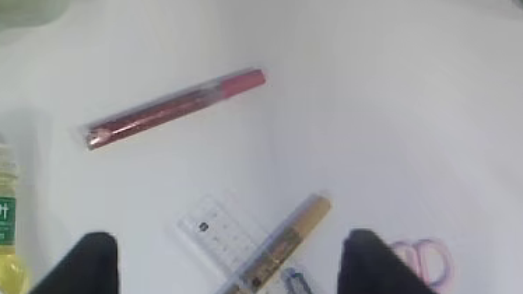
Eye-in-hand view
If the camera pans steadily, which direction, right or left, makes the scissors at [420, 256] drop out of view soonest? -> left
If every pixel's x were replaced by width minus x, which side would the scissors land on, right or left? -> left
